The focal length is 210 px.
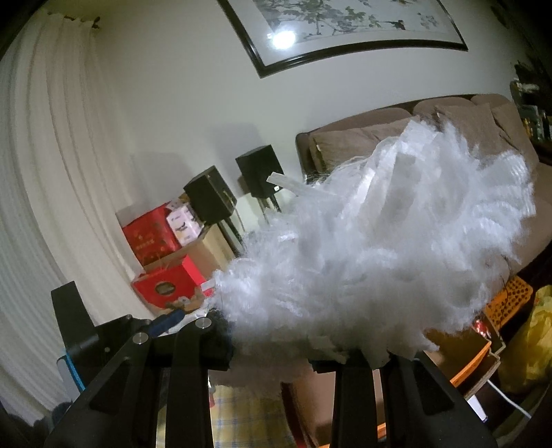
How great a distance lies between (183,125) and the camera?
1.00 m

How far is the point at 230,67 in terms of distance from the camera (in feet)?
2.90

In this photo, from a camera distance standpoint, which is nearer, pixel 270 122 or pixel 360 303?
pixel 360 303

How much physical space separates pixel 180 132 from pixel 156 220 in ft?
1.81

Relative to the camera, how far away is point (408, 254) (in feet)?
0.24

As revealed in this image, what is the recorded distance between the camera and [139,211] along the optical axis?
98.7cm

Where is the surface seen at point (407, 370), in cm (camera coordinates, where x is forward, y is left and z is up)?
(5.4, -5.1, -5.2)

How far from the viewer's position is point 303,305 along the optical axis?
83 millimetres

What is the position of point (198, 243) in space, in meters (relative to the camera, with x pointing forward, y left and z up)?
(0.826, 0.292, -0.049)

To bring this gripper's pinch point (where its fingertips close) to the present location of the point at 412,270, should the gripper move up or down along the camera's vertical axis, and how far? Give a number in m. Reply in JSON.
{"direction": "up", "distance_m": 0.021}

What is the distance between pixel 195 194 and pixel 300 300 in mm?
864

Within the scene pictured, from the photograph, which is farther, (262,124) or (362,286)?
(262,124)

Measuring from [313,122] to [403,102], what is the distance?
0.60 meters

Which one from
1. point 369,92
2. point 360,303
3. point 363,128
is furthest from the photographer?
point 369,92

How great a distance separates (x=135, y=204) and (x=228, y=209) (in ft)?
1.82

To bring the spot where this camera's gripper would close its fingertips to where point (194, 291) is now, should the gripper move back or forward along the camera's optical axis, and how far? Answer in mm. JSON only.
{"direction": "forward", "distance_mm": 676}

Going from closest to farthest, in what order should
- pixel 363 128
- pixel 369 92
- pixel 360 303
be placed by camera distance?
pixel 360 303
pixel 363 128
pixel 369 92

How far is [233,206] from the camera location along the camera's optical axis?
0.89 meters

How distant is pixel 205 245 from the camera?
82.9 centimetres

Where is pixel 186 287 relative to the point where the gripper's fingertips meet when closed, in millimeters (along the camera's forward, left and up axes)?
(667, 345, -192)

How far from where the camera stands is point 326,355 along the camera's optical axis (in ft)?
0.24

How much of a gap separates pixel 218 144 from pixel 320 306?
1.14m

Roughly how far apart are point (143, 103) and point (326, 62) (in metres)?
1.06

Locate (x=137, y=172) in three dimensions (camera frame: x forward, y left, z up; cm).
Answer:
(104.0, 78.8, 34.6)

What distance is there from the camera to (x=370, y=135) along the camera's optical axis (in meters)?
0.79

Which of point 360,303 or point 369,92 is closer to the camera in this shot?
point 360,303

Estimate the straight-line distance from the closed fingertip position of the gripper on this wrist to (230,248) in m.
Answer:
0.87
